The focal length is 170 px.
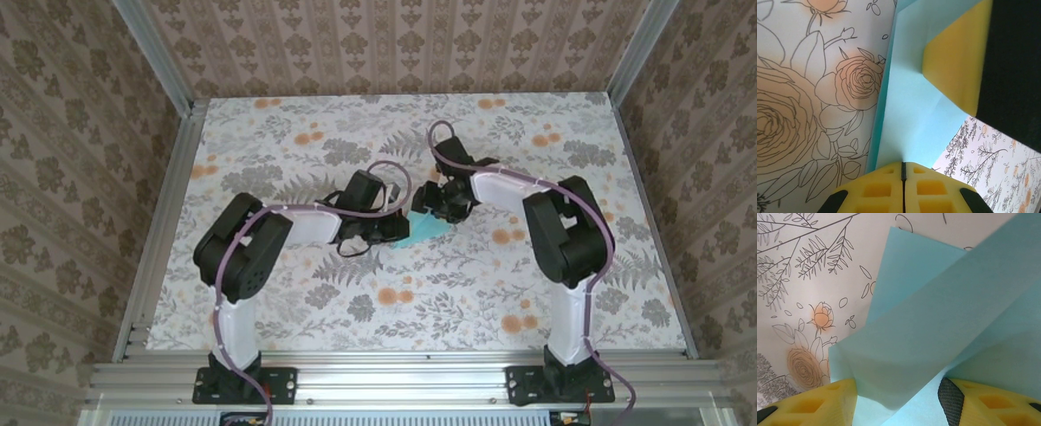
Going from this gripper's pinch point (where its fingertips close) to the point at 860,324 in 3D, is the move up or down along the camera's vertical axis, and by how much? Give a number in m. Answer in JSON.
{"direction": "up", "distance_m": 0.032}

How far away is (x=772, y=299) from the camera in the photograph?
13.1 centimetres

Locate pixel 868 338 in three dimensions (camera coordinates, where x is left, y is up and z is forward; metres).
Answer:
(0.017, -0.010, 0.092)

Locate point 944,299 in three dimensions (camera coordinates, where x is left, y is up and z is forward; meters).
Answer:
(-0.019, 0.008, 0.075)

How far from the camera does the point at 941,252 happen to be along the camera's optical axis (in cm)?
7.5

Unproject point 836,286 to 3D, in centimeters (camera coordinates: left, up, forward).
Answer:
(3.8, 2.0, 10.3)

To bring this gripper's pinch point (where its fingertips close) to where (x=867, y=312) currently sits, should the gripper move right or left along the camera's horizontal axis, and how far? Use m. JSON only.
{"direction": "left", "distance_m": 0.020}

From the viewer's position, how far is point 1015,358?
0.243ft

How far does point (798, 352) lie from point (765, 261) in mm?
71

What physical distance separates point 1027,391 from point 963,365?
28mm

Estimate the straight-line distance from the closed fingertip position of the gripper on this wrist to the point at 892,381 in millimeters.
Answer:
6

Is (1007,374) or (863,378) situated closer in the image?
(1007,374)

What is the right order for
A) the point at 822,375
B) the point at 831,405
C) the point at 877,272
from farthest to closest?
the point at 822,375 > the point at 877,272 > the point at 831,405

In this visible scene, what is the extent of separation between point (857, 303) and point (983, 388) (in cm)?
7.7

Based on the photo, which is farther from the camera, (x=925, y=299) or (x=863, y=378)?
(x=863, y=378)

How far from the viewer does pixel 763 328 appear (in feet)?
0.482

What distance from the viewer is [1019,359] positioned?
0.074 metres

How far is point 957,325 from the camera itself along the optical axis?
0.076m

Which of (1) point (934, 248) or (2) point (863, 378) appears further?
(2) point (863, 378)

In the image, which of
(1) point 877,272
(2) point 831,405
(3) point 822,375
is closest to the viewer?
(2) point 831,405

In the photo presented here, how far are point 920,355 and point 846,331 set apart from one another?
51 millimetres

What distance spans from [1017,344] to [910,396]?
0.060m

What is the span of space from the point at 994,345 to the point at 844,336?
8.5 cm

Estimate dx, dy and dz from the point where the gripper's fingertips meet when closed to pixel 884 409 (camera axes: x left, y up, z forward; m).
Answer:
(0.011, -0.019, 0.011)

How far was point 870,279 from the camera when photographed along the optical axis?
9.2cm

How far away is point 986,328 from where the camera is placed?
2.96 inches

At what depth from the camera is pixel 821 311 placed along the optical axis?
0.113 meters
